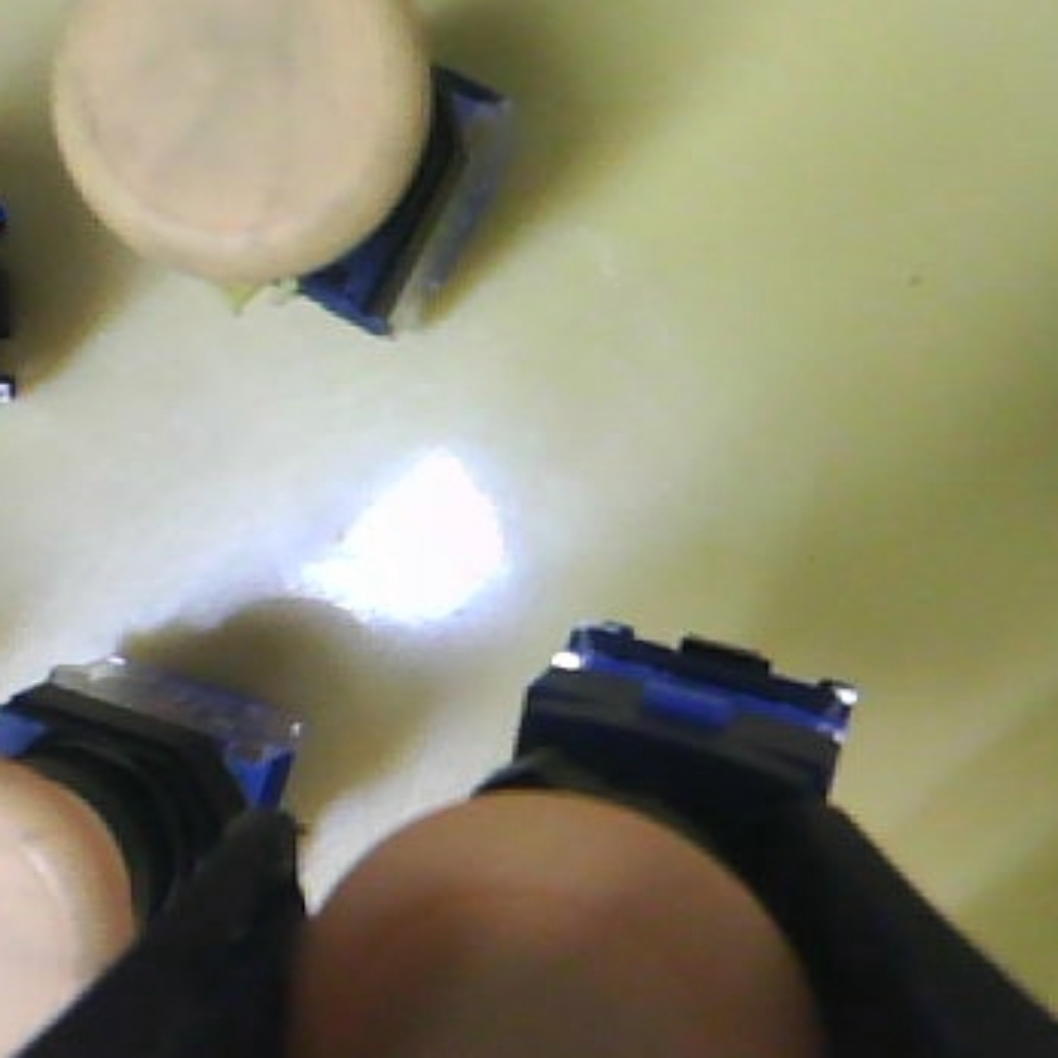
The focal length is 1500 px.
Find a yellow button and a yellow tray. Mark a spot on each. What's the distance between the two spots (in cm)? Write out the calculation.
Yellow button: at (245, 68), depth ≈ 15.3 cm
Yellow tray: at (983, 312), depth ≈ 22.0 cm
Offset across the image ≈ 9.6 cm
Depth offset = 22.0 − 15.3 = 6.7 cm
Distance = √(offset across the image² + depth offset²) = √(9.6² + 6.7²) = 11.7 cm
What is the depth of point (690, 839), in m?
0.101
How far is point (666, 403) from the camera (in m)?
0.225
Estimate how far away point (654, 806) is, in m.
0.109
